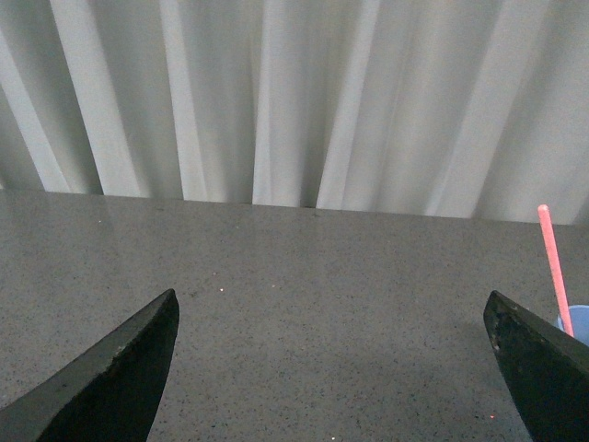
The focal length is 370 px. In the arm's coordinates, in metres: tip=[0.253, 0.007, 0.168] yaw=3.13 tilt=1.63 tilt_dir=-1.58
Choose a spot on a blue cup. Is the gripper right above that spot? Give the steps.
Blue cup: at (580, 312)
Where the gripper would land: below the picture
Offset right in the picture: about 0.258 m
Offset up in the picture: about 0.181 m
Picture right, in the arm's axes = (cos(yaw), sin(yaw)) = (cos(3.13), sin(3.13)) = (-1.000, 0.012)
Picture up, in the arm's axes = (-sin(yaw), cos(yaw)) = (-0.012, -1.000)
Move = offset right * picture right + offset up * picture up = 0.258 * (-1.000, 0.012) + 0.181 * (-0.012, -1.000) = (-0.260, -0.178) m
Target = tip + move = (0.253, 0.007) + (-0.260, -0.178) = (-0.007, -0.171) m
Length of the move = sqrt((-0.260)^2 + (-0.178)^2) = 0.315 m
Lined up (within 0.02 m)? 0.315 >= 0.02, so no
